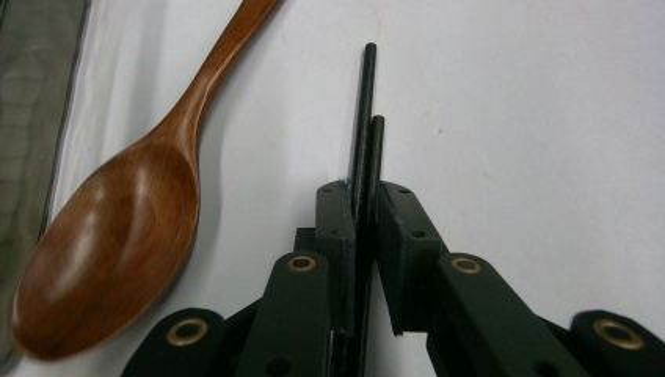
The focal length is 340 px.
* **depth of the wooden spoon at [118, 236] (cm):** 10.2
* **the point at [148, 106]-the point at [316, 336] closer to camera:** point at [316, 336]
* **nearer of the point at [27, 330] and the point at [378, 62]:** point at [27, 330]
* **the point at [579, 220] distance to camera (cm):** 11.4
